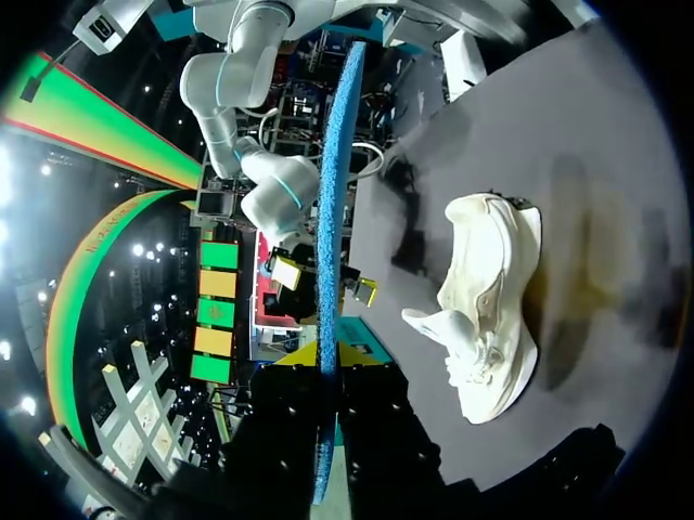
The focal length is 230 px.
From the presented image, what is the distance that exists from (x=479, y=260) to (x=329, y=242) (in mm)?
205

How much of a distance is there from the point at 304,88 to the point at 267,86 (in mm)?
2470

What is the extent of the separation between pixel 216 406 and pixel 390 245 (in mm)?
2680

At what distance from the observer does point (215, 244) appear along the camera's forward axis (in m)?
6.65

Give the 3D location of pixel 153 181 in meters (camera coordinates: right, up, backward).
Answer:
(-4.473, 1.877, -3.962)

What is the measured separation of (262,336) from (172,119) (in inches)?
281.01

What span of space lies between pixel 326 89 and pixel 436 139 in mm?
2552

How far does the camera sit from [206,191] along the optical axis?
6.782 ft

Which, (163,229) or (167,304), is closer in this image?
(163,229)

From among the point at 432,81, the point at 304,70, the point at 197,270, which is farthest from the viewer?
the point at 197,270

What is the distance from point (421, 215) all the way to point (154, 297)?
277.91 inches

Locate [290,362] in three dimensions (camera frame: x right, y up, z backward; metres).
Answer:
(-0.021, -0.045, -0.092)

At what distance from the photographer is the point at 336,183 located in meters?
0.07

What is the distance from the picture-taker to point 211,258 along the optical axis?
6.68 m

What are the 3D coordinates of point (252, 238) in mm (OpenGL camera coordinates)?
(-2708, 633, -6826)

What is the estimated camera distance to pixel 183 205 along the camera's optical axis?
563.9 centimetres

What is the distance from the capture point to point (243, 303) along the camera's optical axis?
7006mm

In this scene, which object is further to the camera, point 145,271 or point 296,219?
point 145,271

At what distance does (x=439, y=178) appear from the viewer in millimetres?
420

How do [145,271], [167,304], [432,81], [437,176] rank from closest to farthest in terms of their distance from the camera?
[437,176]
[432,81]
[145,271]
[167,304]

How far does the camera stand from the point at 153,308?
4828 mm

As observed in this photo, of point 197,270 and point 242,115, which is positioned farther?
point 197,270

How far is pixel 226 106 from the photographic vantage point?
34.9 centimetres
